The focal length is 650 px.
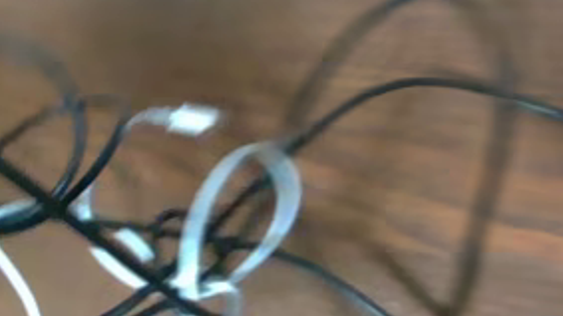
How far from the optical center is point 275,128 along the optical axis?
14.21 inches

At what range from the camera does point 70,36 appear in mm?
455

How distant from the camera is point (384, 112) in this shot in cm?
34.0

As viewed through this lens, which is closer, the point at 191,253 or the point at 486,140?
the point at 486,140

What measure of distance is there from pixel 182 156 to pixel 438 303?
0.16 m

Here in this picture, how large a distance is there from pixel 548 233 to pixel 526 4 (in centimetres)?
11.5

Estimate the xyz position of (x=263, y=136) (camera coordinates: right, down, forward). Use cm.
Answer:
(-1.1, -1.2, 36.2)

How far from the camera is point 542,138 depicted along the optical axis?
1.008ft

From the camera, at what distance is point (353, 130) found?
343 millimetres

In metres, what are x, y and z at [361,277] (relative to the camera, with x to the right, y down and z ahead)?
(0.036, 0.056, 0.313)

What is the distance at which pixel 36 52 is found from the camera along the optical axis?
46.3 centimetres

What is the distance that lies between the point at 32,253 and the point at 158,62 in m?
0.15

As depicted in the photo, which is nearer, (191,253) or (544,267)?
(544,267)

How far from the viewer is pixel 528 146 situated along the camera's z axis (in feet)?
1.01

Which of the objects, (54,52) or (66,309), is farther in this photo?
(54,52)

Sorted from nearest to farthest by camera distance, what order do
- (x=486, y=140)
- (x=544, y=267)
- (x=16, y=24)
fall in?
(x=544, y=267)
(x=486, y=140)
(x=16, y=24)

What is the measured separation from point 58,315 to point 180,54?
0.582ft

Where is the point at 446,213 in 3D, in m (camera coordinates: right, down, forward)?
(0.074, 0.026, 0.310)

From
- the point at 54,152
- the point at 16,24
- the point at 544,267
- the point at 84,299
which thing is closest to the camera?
the point at 544,267

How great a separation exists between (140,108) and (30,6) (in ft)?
0.53

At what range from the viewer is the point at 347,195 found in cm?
33.1

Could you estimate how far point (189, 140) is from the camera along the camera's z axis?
380mm

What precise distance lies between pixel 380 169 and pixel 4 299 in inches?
9.65
